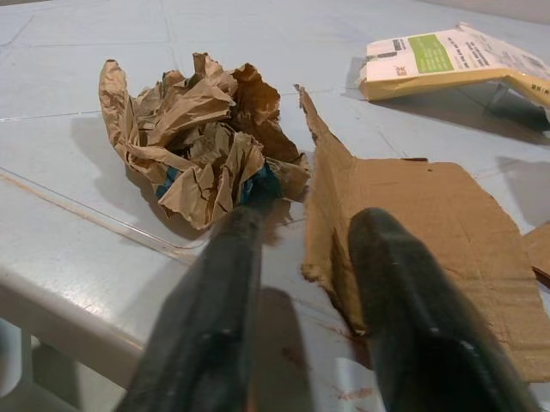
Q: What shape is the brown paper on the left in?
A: It is scrunched into an irregular, roughly rounded wad.
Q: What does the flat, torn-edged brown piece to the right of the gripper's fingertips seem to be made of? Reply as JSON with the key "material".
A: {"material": "cardboard"}
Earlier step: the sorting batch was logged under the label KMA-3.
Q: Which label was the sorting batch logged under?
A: KMA-3
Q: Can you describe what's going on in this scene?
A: Two dark gripper fingers reach over a pale, slightly stained surface with discarded-looking packaging on it. A wad of crumpled brown paper sits on the left, and torn brown cardboard lies on the right. Behind the cardboard is a packet with white, green and yellow areas.
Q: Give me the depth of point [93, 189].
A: 5.5 inches
